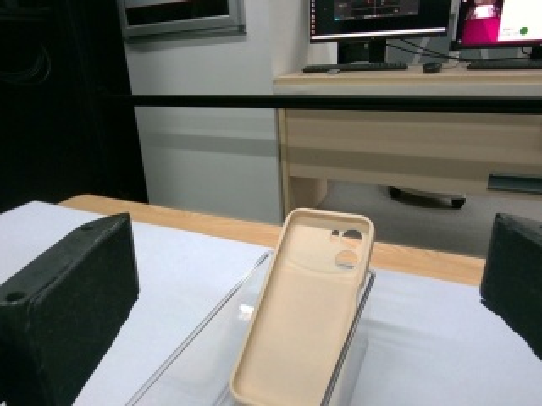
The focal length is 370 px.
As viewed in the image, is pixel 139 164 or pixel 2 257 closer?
pixel 2 257

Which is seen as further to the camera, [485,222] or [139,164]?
[485,222]

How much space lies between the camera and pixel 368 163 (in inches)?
57.69

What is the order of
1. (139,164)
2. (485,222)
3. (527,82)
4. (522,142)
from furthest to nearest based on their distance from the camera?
(485,222) → (139,164) → (522,142) → (527,82)

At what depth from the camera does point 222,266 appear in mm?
452

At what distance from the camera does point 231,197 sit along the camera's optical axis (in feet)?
5.93

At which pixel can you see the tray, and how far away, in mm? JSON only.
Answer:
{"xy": [200, 351], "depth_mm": 255}

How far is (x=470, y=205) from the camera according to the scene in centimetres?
196.9

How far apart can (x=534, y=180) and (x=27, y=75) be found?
1849 mm

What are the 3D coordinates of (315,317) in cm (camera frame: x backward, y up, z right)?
(-28.9, -9.0, 3.5)

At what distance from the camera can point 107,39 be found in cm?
146.6

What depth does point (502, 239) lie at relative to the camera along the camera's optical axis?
8.5cm

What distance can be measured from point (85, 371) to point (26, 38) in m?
1.68

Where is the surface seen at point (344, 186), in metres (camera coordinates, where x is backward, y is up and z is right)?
(-2.314, 0.102, 0.464)

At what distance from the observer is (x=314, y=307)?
0.29 metres

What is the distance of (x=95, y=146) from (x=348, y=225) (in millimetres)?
1493

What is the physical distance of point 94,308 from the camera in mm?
74

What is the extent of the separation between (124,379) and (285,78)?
4.362 feet

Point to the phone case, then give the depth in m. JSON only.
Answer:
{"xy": [307, 305], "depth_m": 0.296}
